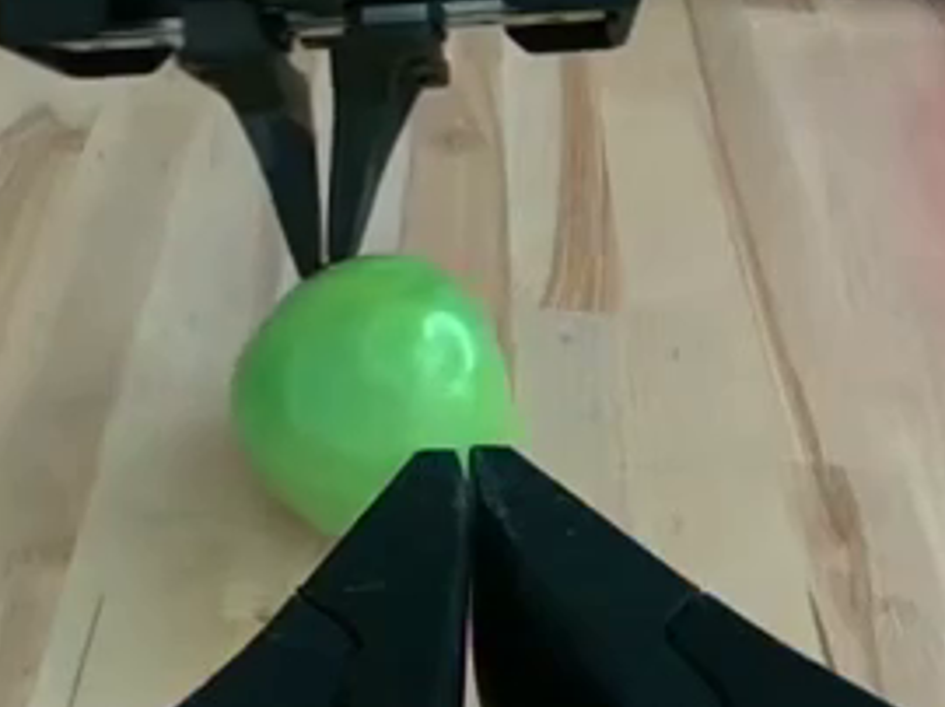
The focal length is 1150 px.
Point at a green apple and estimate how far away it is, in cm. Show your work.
Pixel: (372, 372)
Edge pixels: (247, 447), (488, 319)
Apparent size = √((488 - 247)² + (447 - 319)²) = 273 px
Real size ≈ 7.5 cm
Distance = focal length × real size / apparent size = 1150 × 7.5 / 273 = 31.6 cm
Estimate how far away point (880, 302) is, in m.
0.441
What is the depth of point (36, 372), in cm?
38.5
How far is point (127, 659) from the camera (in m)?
0.312
